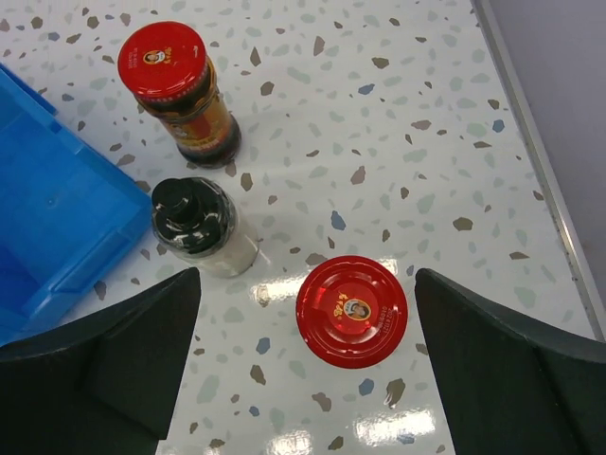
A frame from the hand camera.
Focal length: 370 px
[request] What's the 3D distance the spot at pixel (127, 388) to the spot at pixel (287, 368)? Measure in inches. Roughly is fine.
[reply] 10 inches
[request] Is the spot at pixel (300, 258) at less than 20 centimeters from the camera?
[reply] no
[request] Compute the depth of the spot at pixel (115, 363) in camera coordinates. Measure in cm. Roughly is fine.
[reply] 9 centimeters
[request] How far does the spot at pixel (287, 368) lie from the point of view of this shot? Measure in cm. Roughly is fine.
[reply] 34 centimeters
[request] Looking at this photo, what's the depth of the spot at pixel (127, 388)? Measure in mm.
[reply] 94 millimeters
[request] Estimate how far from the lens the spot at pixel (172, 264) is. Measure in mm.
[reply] 368 millimeters
